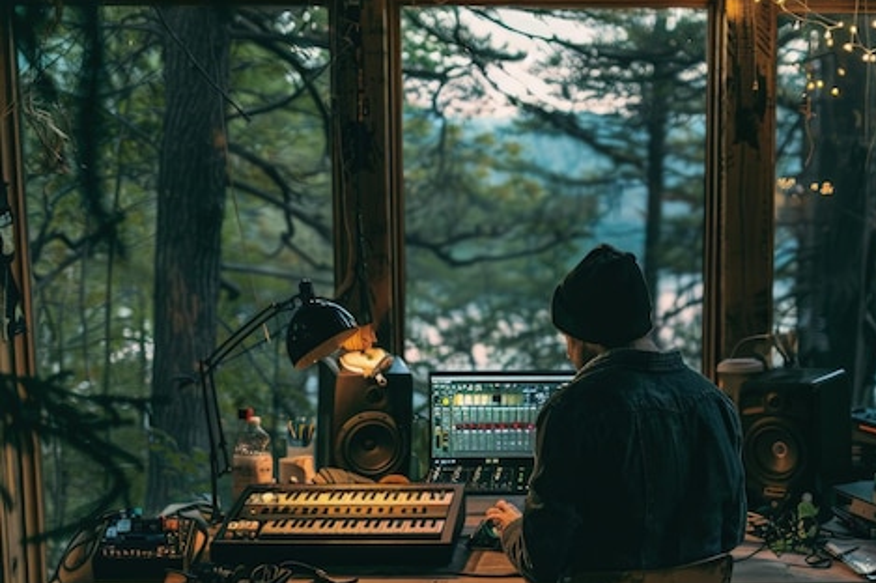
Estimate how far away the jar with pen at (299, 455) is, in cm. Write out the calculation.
Edge pixels: (297, 418), (296, 483)
True size across the view ≈ 20.4 cm
Size in pixels = sqrt((297 - 296)^2 + (483 - 418)^2) = 65 px
Focal length ≈ 1140 px
Depth = focal length * true size / size in pixels = 1140 * 20.4 / 65 = 357.8 cm
